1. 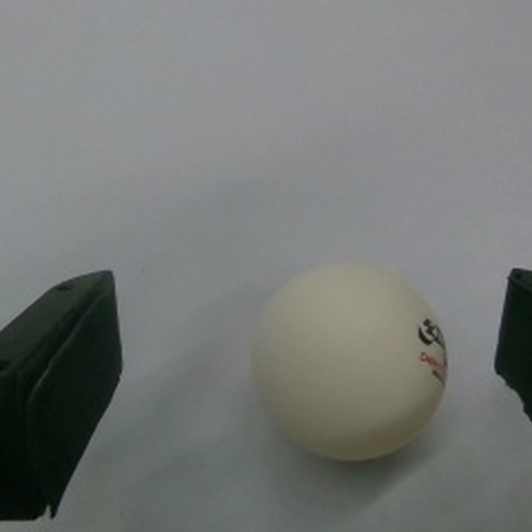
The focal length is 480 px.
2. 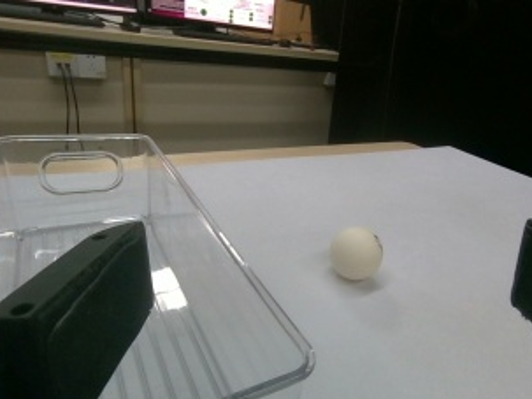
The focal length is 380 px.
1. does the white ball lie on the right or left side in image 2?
Right.
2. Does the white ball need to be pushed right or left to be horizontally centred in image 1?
Left.
